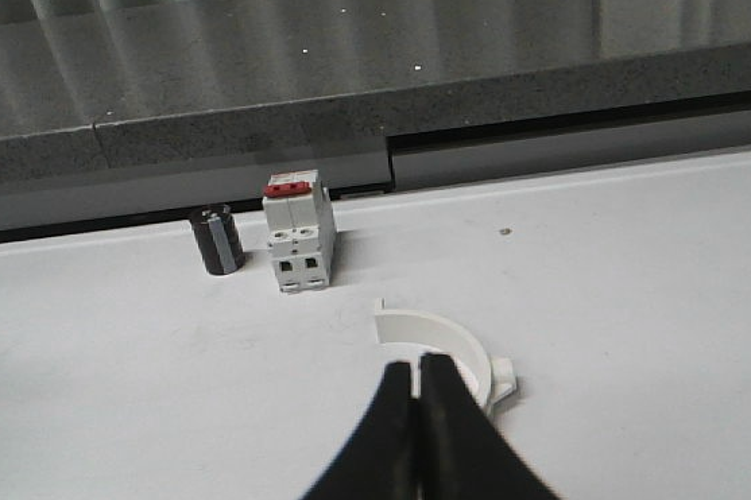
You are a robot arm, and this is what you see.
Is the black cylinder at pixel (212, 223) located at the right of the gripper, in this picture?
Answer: No.
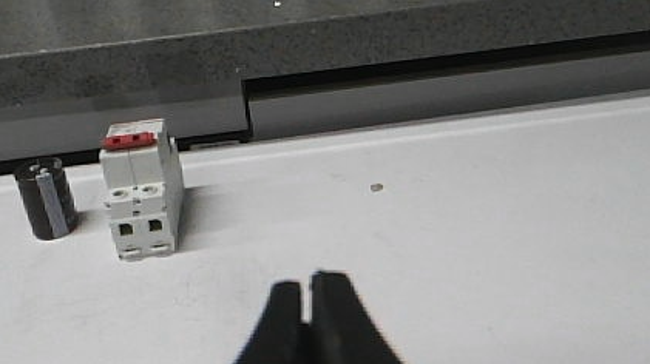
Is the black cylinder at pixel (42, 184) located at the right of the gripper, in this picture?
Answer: No.
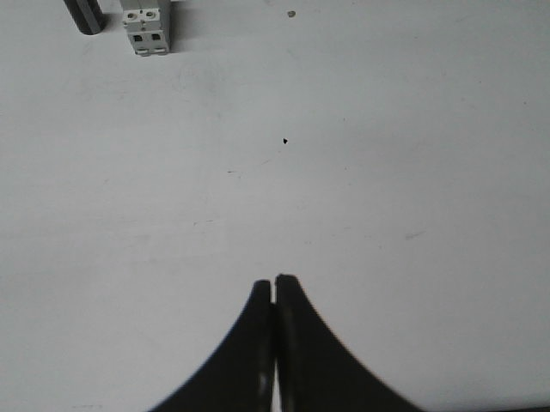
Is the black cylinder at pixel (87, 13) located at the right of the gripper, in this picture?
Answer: No.
